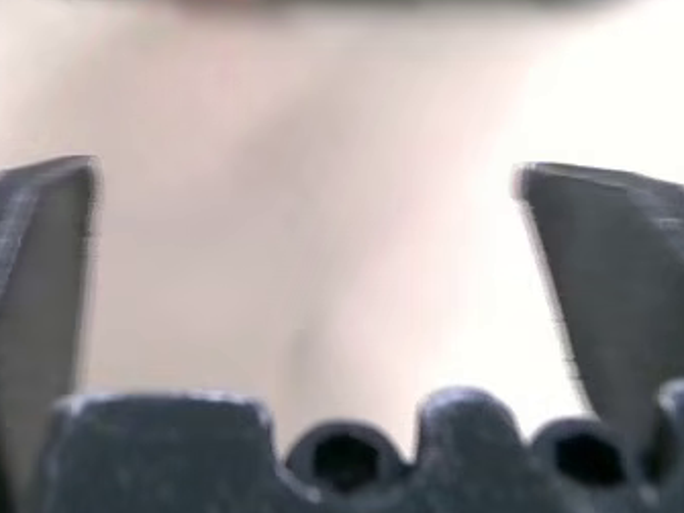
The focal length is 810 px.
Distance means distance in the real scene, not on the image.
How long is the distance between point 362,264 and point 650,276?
0.093 meters

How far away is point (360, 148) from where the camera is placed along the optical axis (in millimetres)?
183

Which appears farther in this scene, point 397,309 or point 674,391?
point 397,309

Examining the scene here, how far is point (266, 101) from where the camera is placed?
189 mm

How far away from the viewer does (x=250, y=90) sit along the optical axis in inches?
7.51

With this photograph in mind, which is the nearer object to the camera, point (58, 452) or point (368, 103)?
point (58, 452)

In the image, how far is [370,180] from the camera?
0.179m

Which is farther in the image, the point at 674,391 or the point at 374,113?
the point at 374,113

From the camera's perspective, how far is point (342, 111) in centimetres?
18.8

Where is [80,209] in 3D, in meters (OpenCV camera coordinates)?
(-0.031, -0.006, 0.093)

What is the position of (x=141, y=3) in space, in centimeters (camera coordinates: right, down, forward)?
(-5.3, -6.8, 20.4)

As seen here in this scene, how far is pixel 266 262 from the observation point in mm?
169

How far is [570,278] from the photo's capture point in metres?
0.098

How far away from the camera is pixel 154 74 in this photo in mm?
194

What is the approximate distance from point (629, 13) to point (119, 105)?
0.422 ft

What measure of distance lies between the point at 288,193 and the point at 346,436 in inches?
4.60

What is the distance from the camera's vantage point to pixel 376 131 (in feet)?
0.608

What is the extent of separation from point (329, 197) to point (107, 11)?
0.084 metres

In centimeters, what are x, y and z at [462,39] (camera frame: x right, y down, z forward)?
(3.0, -5.4, 19.7)

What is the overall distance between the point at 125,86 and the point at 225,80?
25 millimetres

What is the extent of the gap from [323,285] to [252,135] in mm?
42
